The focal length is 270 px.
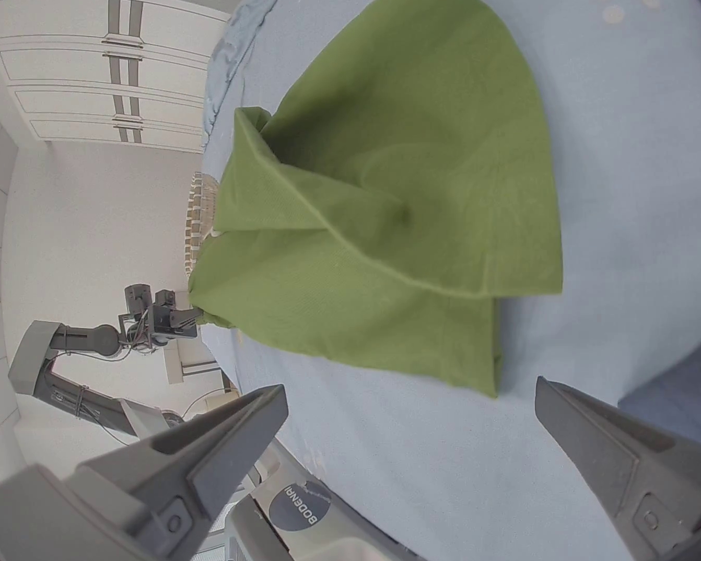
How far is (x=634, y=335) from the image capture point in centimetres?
6.2

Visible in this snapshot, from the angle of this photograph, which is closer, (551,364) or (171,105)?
(551,364)

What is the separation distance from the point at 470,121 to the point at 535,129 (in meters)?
0.032

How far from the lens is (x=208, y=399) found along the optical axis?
3.124 m

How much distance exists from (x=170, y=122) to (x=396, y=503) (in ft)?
8.046

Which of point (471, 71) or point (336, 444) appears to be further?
point (336, 444)

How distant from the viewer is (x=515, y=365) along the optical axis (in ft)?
0.338

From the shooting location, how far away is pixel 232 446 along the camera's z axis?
6.2 cm

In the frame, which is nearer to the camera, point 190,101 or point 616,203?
point 616,203

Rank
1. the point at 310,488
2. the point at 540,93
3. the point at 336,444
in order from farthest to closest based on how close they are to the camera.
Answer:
1. the point at 310,488
2. the point at 336,444
3. the point at 540,93

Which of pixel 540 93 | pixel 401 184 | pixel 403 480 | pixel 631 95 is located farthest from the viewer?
pixel 403 480

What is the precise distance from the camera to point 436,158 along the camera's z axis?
0.392ft

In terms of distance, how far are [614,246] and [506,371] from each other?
7.1cm

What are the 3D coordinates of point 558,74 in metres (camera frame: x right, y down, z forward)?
(0.084, -0.087, 0.072)

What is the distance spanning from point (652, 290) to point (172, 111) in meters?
2.355

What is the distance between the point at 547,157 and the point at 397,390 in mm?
155

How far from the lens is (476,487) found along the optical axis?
0.121 m

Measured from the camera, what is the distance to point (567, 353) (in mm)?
84

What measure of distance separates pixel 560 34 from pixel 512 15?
3.2 cm

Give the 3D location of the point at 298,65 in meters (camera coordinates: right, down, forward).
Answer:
(-0.079, -0.273, 0.290)

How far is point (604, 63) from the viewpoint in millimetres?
55

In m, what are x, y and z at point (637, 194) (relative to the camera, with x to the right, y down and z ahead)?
(0.098, -0.028, 0.058)

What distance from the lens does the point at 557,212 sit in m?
0.079
